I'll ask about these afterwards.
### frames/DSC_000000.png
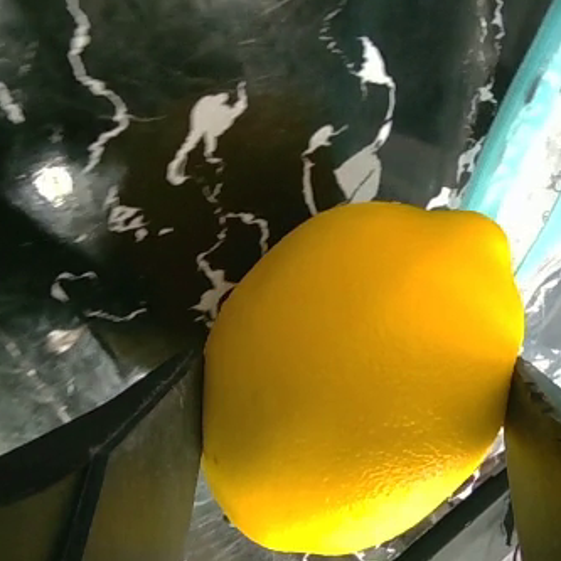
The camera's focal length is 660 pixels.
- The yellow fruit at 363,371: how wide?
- 6.1 centimetres.
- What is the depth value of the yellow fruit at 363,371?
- 12.1 centimetres.
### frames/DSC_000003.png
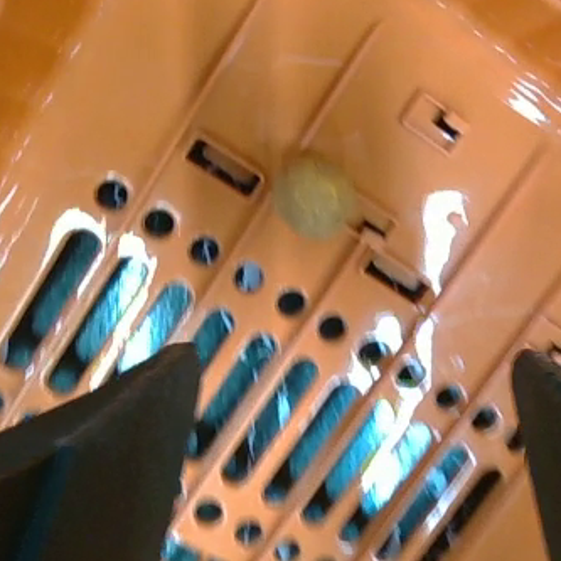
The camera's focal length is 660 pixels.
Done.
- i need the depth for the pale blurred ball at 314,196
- 19.6 centimetres.
